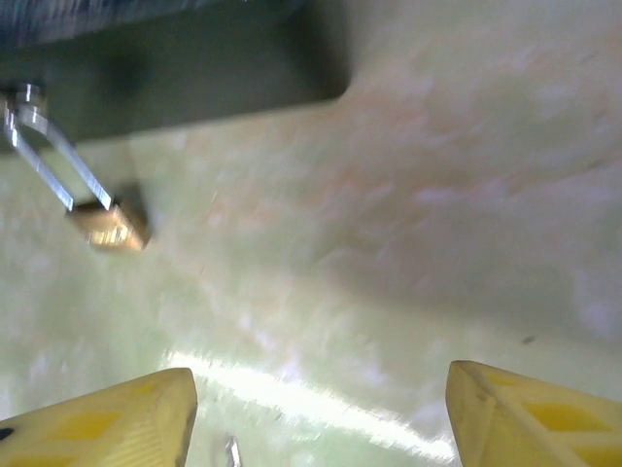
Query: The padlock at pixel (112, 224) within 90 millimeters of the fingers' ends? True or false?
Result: false
